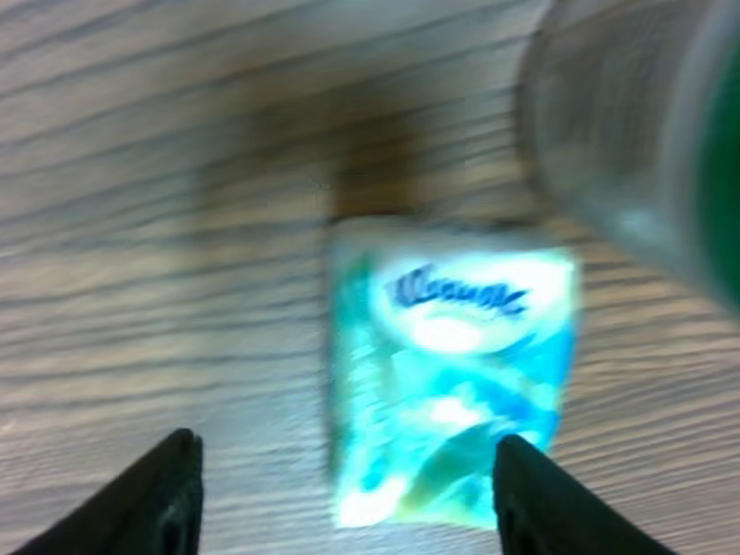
**Question:** Project the fingertip-to-green packet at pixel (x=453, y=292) vector onto the approach axis: how long is it? Roughly is fine.
**Answer:** Along the tool axis, the green packet sits beyond the tool tip by 22mm.

**Question:** If the end effector should aim straight at the green packet, what in-plane move is needed? Roughly is fine.
**Answer:** The in-plane displacement between the gripper axis and the green packet amounts to 19mm to the right and 24mm up.

